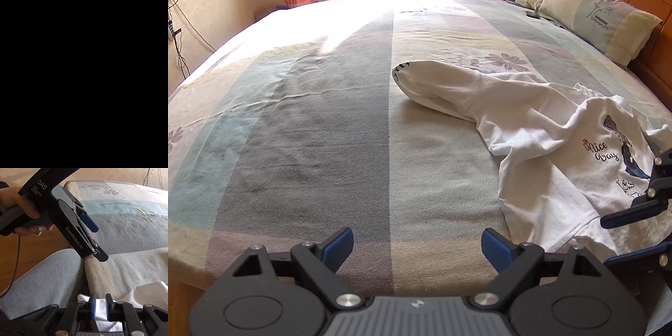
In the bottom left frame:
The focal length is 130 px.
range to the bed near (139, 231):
42.2 centimeters.
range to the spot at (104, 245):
36.2 centimeters.
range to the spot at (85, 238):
17.3 centimeters.
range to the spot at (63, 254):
33.7 centimeters.
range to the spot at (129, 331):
5.3 centimeters.
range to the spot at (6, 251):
105.0 centimeters.
